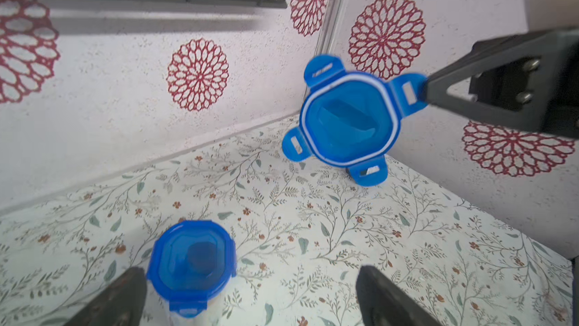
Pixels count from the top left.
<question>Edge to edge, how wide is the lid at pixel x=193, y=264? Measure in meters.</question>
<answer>0.085 meters</answer>
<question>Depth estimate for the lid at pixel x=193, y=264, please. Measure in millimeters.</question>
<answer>230 millimeters</answer>
